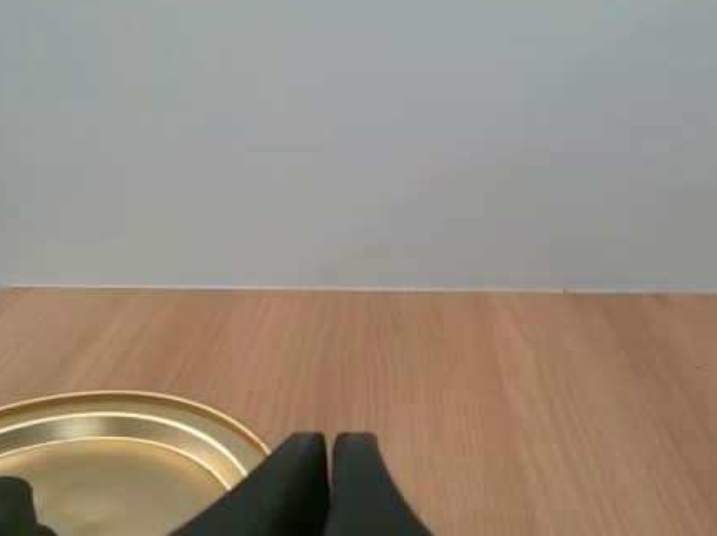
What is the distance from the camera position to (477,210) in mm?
473

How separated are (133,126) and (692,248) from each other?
41.9 cm

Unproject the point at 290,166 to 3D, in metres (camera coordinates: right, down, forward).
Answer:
(-0.048, -0.072, 0.468)

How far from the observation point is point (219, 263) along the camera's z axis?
509 mm

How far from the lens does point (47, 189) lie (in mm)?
491

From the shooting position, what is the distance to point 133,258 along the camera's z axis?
20.21 inches

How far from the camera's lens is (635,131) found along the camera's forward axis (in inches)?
17.25

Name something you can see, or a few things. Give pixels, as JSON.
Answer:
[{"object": "pot", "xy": [111, 437]}]

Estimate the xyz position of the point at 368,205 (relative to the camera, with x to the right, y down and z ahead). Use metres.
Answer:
(0.008, -0.045, 0.477)

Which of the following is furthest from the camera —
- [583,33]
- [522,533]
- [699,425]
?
[583,33]

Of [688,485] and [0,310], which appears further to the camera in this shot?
[0,310]

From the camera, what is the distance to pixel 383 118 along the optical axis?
1.465 feet

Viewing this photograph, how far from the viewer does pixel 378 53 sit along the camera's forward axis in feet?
1.403

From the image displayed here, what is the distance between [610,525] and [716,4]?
12.92 inches

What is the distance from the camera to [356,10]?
41.6cm

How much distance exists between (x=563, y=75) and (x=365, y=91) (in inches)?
5.23

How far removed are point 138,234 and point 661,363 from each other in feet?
1.269

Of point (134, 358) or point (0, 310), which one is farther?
point (0, 310)
